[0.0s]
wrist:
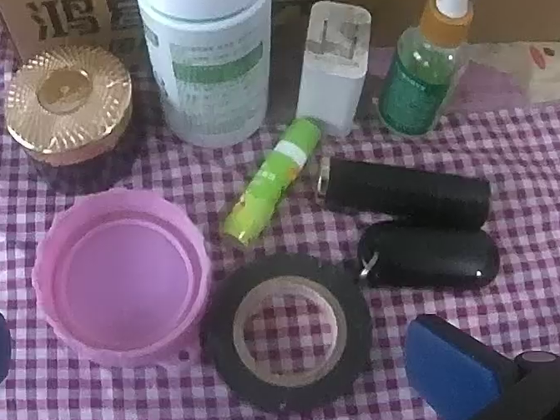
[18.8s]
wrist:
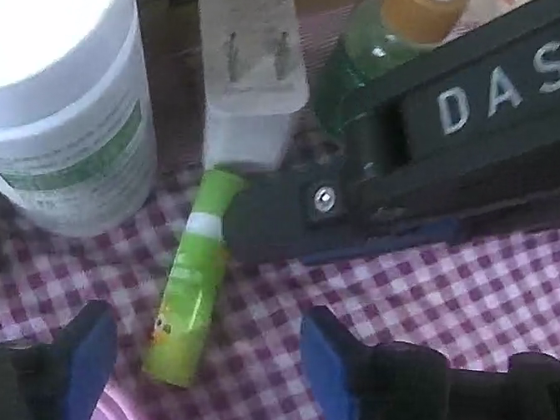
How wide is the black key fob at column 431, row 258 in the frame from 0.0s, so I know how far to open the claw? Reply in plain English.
Edge to edge, the black key fob at column 431, row 258 in the frame from 0.0s spans 27 millimeters.
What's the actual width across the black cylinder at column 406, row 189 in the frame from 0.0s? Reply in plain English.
The black cylinder at column 406, row 189 in the frame from 0.0s has a width of 25 millimeters.
